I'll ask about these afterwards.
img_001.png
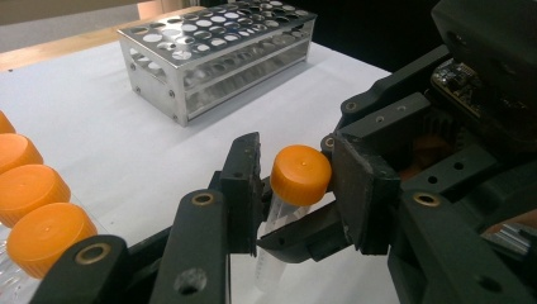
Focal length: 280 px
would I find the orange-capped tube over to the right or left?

left

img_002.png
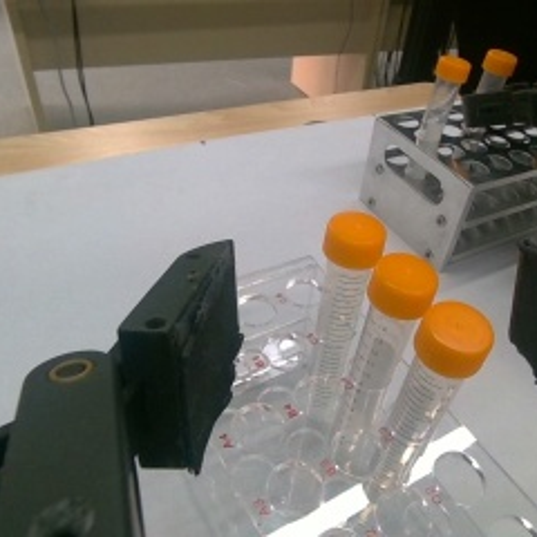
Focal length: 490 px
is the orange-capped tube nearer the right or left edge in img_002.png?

right

